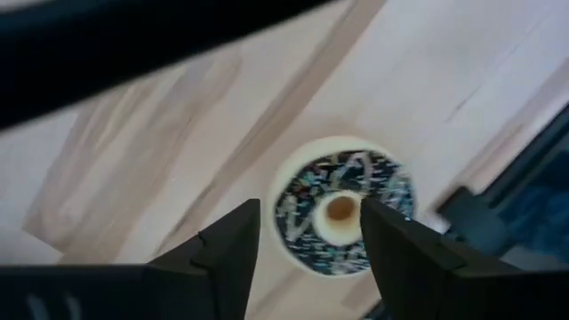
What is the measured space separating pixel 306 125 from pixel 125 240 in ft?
0.434

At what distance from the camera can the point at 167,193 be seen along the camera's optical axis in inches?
6.78

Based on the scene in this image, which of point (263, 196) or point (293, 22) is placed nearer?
point (293, 22)

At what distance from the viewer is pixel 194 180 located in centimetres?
17.1

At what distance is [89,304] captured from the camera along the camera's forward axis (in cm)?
3.6

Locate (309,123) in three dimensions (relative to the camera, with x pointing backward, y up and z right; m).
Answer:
(-0.167, 0.024, 0.013)

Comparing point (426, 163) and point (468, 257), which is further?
point (426, 163)

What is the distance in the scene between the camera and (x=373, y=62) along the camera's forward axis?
161 mm

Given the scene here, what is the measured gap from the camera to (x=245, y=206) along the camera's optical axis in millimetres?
97

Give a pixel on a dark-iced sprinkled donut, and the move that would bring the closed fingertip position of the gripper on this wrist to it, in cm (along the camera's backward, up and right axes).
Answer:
[342, 213], offset (-4.5, -0.8, 2.0)

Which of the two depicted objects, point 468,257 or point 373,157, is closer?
point 468,257

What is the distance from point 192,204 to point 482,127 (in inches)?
7.23

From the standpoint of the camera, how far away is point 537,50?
0.165 meters

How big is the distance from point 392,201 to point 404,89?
0.066 metres

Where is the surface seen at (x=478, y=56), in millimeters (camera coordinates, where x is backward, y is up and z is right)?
(-164, 62, 110)

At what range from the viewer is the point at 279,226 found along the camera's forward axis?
0.148 meters

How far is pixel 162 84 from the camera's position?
0.156 m

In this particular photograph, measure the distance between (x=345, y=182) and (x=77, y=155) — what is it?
150 millimetres
